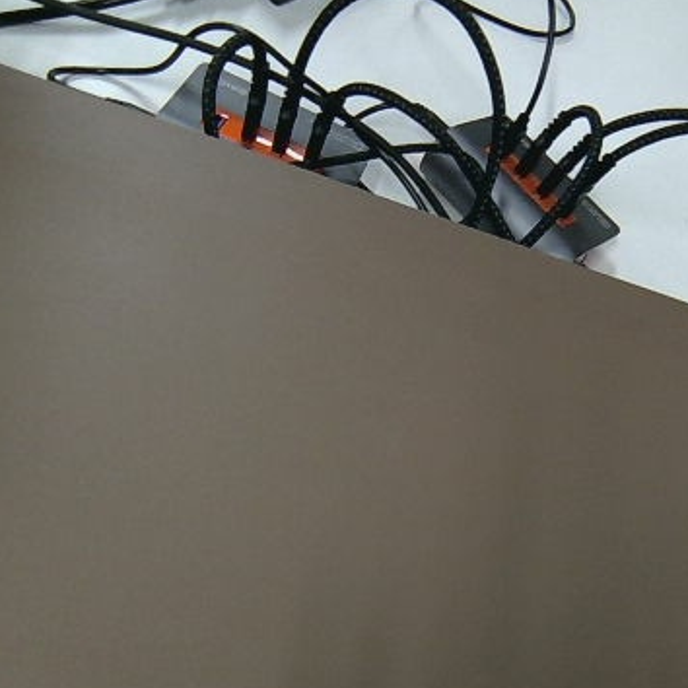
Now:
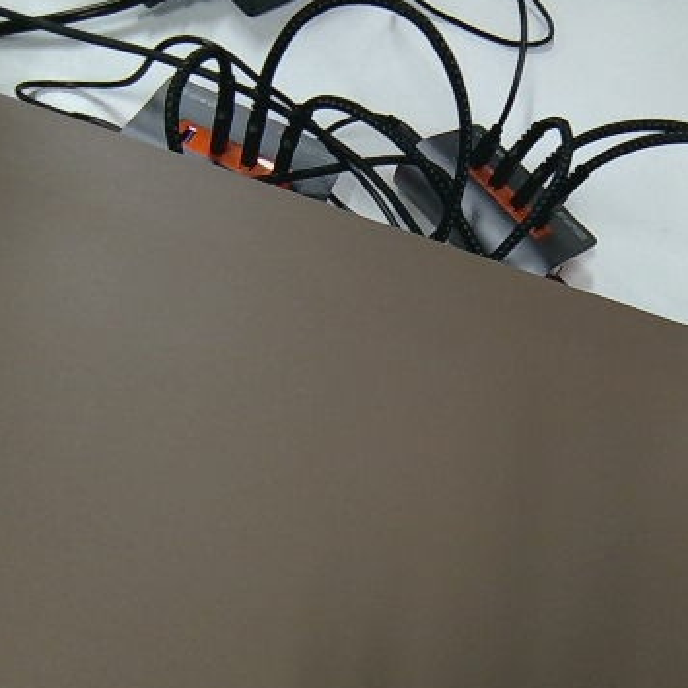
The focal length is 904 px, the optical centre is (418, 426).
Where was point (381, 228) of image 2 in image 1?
[413, 213]
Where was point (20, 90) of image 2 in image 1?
[52, 75]
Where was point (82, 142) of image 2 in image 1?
[115, 126]
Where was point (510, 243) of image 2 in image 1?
[539, 231]
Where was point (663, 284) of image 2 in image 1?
[685, 273]
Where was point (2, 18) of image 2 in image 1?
[35, 4]
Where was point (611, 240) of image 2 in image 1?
[633, 228]
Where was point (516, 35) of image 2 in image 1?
[542, 26]
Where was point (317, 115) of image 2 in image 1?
[349, 102]
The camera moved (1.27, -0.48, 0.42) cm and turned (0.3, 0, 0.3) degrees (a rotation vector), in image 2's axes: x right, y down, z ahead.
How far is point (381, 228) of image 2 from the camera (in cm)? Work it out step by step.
Match in image 1: (413, 213)
Lens distortion: small
With the camera's turn undone = (413, 213) rotated by (-0.3, 0, -0.3) degrees = (412, 218)
Shift in x = 412 - 381 = 31 px
Pixels from centre = 412 - 418 = -6 px
Depth = (focal length × move right - pixels from centre × move ahead) / shift = (904 × 1.27 - (-6) × 0.42) / 31 = (1148.08 - (-2.52)) / 31 = 1150.6 / 31 = 37.1 cm
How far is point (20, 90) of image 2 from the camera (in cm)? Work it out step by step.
Match in image 1: (52, 75)
Lens distortion: small
With the camera's turn undone = (52, 75) rotated by (-0.3, 0, -0.3) degrees = (51, 82)
Shift in x = 51 - 20 = 31 px
Pixels from centre = 51 - 418 = -367 px
Depth = (focal length × move right - pixels from centre × move ahead) / shift = (904 × 1.27 - (-367) × 0.42) / 31 = (1148.08 - (-154.14)) / 31 = 1302.22 / 31 = 42.0 cm
